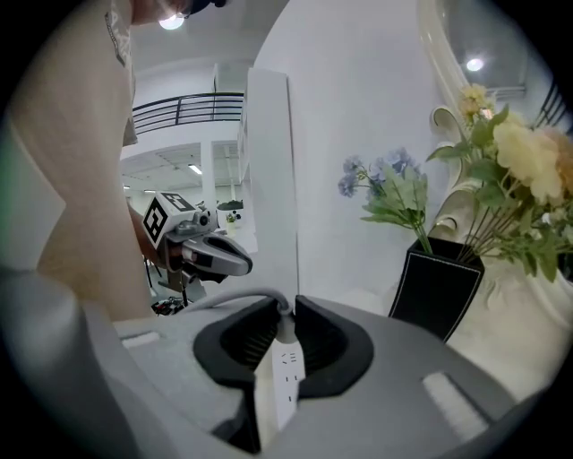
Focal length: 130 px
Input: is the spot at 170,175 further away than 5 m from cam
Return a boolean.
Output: False
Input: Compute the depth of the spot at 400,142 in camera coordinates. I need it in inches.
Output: 8.8 in
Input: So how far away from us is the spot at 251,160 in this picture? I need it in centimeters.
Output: 64.9 cm
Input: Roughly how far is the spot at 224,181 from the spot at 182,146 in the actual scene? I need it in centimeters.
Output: 141.3 cm
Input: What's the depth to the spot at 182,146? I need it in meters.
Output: 2.122 m
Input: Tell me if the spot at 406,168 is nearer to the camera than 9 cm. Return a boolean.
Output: False
